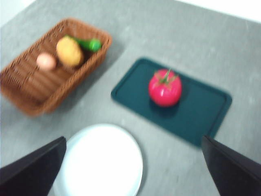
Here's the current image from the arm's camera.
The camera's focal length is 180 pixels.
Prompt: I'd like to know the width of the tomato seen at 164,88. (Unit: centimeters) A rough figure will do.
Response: My estimate is 7 centimeters.

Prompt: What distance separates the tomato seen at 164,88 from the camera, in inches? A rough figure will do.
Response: The camera is 16 inches from the tomato seen at 164,88.

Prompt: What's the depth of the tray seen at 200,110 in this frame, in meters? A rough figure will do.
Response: I'd estimate 0.43 meters.

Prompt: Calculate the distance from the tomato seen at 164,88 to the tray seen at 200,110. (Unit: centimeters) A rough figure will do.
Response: I'd say 11 centimeters.

